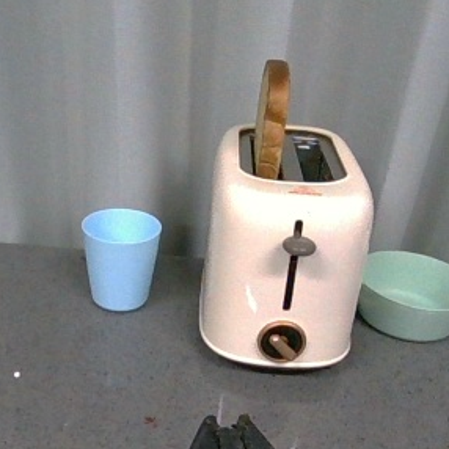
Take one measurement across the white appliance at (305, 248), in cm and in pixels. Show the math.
Actual size ≈ 12.4 cm
Endpoints: (209, 238), (365, 255)
Size in the image = √((365 - 209)² + (255 - 238)²) = 157 px
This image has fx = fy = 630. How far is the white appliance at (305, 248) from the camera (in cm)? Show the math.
Distance = focal length · actual size / size in the image = 630 · 12.4 / 157 = 49.8 cm
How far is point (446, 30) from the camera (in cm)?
59.5
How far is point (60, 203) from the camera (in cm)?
76.1
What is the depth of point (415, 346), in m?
0.607
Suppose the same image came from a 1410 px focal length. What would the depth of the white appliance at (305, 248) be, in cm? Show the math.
Distance = focal length · actual size / size in the image = 1410 · 12.4 / 157 = 111.4 cm
